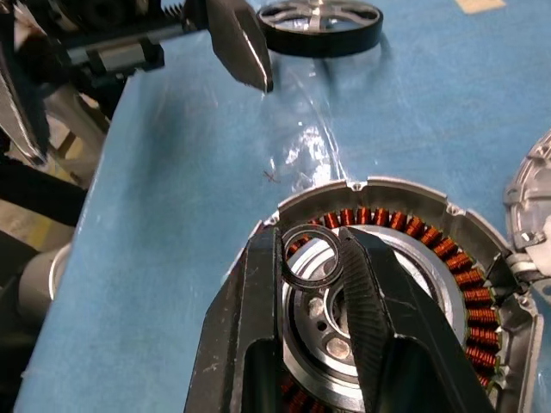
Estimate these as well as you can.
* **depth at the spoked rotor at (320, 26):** 8.2 inches
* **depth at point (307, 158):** 7.5 inches
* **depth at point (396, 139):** 7.2 inches
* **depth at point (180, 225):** 7.7 inches
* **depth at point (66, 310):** 7.3 inches
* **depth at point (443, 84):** 7.7 inches
